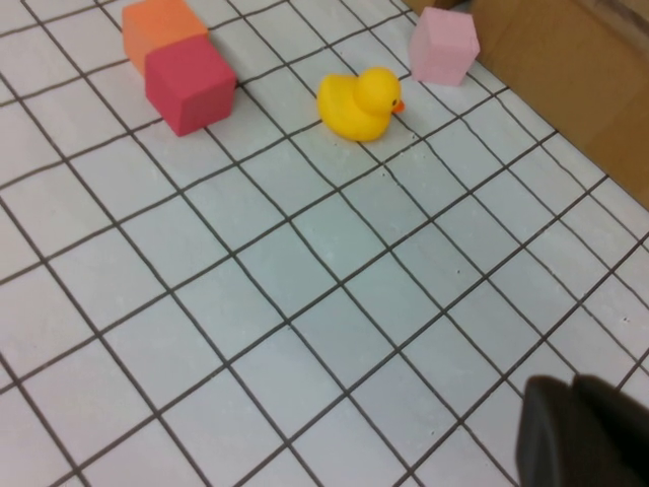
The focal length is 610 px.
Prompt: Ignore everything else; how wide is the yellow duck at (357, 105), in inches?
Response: 2.0 in or so.

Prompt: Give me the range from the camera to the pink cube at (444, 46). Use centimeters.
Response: Roughly 41.0 cm from the viewpoint.

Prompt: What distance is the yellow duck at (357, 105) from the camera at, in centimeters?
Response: 37.9 cm, roughly.

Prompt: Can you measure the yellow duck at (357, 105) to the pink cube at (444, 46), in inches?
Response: I'd say 3.2 in.

